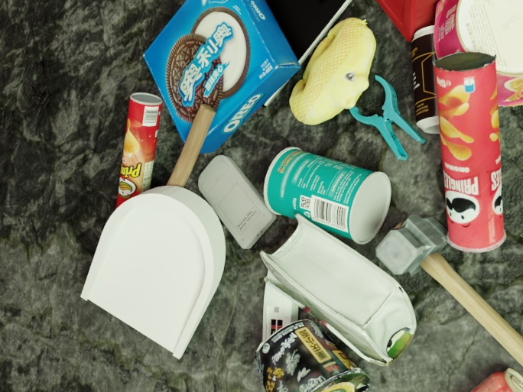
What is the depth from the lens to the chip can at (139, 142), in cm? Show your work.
Opposite edges: (146, 93), (133, 196)
Actual size across the line of sight ≈ 17.1 cm
Size in pixels = √((146 - 133)² + (196 - 93)²) = 104 px
Focal length ≈ 700 px
Depth = focal length · actual size / size in pixels = 700 · 17.1 / 104 = 115.1 cm
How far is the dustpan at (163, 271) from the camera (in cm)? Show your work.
Opposite edges: (195, 193), (127, 324)
Actual size across the line of sight ≈ 22.7 cm
Size in pixels = √((195 - 127)² + (324 - 193)²) = 148 px
Depth = focal length · actual size / size in pixels = 700 · 22.7 / 148 = 107.4 cm
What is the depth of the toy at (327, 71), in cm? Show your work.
Opposite edges: (366, 20), (308, 125)
Actual size across the line of sight ≈ 16.8 cm
Size in pixels = √((366 - 308)² + (125 - 20)²) = 120 px
Depth = focal length · actual size / size in pixels = 700 · 16.8 / 120 = 98.0 cm
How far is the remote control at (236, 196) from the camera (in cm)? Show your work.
Opposite edges: (209, 163), (261, 235)
Actual size across the line of sight ≈ 14.0 cm
Size in pixels = √((261 - 209)² + (235 - 163)²) = 89 px
Depth = focal length · actual size / size in pixels = 700 · 14.0 / 89 = 110.1 cm
